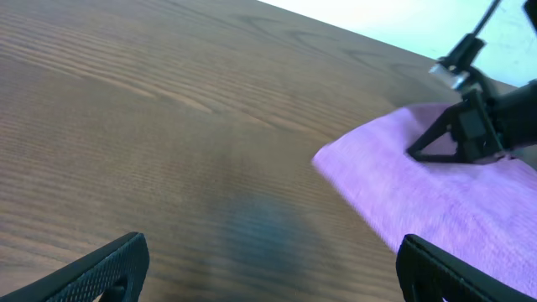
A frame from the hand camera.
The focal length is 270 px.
Distance, please: fingertips to the cloth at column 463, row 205. (Unit: cm) Digits only. -> 31.2
